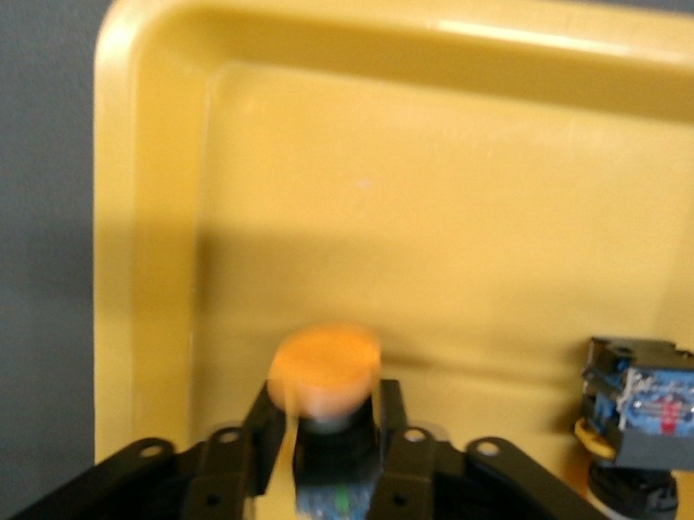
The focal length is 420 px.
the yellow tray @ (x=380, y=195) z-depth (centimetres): 16.4
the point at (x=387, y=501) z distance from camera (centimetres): 8.4
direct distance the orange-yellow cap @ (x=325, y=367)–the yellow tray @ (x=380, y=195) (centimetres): 6.8
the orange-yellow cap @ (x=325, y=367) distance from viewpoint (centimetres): 14.3
